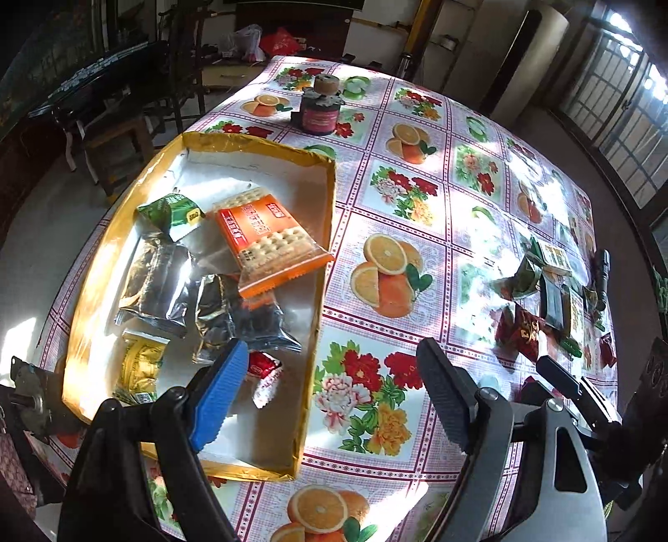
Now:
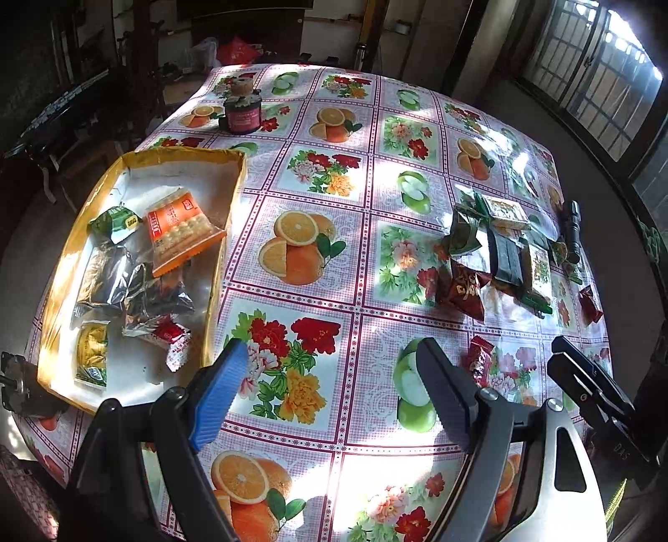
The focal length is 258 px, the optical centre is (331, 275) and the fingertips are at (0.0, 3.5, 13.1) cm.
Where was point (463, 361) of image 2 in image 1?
[516, 397]
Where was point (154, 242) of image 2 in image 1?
[239, 251]
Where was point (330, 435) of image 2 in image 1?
[411, 465]
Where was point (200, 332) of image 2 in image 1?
[293, 365]
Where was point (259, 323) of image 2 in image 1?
[352, 355]
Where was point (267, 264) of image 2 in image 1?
[360, 291]
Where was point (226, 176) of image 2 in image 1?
[309, 181]
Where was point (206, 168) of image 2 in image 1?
[286, 168]
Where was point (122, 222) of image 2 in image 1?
[184, 214]
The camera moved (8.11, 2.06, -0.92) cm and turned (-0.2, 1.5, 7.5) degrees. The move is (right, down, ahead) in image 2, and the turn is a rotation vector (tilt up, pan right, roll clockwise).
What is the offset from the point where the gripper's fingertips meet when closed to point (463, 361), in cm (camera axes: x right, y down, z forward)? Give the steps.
Match in image 1: (516, 397)
Lens distortion: too large to triangulate
Depth ≈ 21.4 cm
Right of the camera ≈ 12.6 cm
Down from the camera ≈ 8.3 cm
Offset = (right, down, depth) - fingertips = (12.6, 8.3, 21.4) - (0.0, 3.5, 13.1) = (12.6, 4.8, 8.3) cm
Would closing now pinch that exact spot? no
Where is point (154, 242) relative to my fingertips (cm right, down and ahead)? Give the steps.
Match in image 1: (239, 251)
Lens distortion: too large to triangulate
Depth ≈ 18.1 cm
Right of the camera ≈ -15.2 cm
Down from the camera ≈ -2.8 cm
Offset = (right, down, depth) - fingertips = (-15.2, -2.8, 18.1) - (0.0, 3.5, 13.1) = (-15.2, -6.3, 5.0) cm
Would closing now pinch that exact spot? no
